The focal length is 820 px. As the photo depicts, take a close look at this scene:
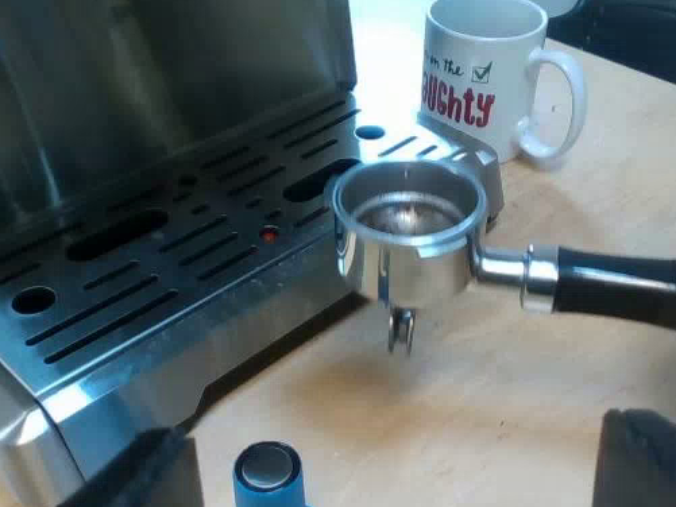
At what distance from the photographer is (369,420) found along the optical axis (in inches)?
15.77

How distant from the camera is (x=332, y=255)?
0.422 m

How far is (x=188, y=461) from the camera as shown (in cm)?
11.1

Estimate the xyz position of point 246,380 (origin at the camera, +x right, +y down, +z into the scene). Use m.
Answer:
(-0.047, 0.066, 0.422)

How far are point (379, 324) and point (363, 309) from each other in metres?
0.015

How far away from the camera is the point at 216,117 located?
0.494 m

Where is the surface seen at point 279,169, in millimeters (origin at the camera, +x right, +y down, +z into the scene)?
(-33, -48, 476)

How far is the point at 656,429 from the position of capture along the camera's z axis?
10.3 centimetres

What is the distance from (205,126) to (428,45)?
0.552 ft

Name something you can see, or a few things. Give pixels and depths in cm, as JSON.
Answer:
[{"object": "table", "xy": [503, 413], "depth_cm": 40.4}, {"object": "machine", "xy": [136, 61], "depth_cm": 44.0}, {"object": "tray", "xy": [136, 256], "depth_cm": 41.2}]

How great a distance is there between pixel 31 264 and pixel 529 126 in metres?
0.342

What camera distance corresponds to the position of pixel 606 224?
0.530 m

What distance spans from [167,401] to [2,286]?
0.099 meters

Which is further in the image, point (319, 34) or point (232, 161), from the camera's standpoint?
point (319, 34)

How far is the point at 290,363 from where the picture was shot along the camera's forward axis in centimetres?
43.2

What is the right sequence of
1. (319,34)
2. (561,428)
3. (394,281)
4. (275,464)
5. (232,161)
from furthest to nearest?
1. (319,34)
2. (232,161)
3. (561,428)
4. (394,281)
5. (275,464)

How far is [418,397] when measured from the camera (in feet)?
1.354
